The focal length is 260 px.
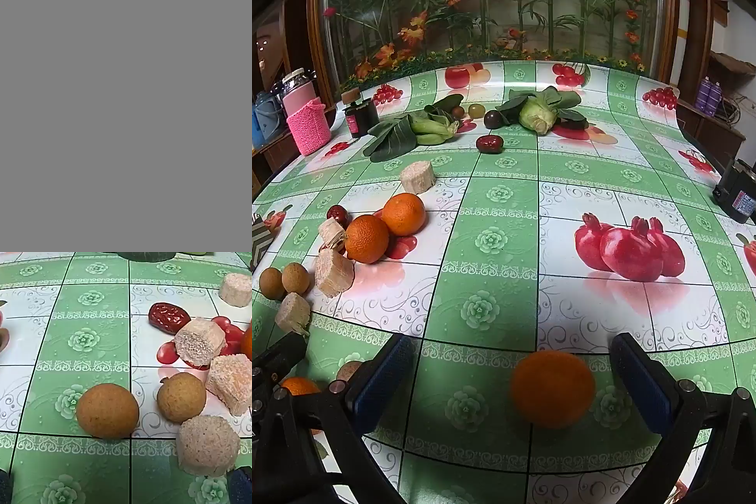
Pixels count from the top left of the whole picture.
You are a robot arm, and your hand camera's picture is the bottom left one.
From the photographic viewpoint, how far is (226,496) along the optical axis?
0.10m

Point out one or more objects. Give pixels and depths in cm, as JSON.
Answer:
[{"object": "red date", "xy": [168, 317], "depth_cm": 16.1}]

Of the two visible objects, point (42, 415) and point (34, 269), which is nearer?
point (42, 415)

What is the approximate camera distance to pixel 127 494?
10.5cm

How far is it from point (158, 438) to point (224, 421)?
0.109 ft

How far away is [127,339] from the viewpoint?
6.55 inches

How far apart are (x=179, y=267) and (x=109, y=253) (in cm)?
7.5

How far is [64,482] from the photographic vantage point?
10.8 cm

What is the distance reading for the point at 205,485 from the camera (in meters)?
0.11

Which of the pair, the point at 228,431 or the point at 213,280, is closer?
the point at 228,431

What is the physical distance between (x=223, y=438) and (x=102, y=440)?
57mm

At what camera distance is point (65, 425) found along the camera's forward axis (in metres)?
0.13

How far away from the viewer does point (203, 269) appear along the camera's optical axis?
234 mm

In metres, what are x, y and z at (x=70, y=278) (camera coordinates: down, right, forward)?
(-0.090, -0.049, 0.218)

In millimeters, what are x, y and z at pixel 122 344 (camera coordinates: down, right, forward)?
(-21, -2, 163)

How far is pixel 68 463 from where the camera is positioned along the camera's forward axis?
4.48 inches

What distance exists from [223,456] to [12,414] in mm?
107

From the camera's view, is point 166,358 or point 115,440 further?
point 166,358
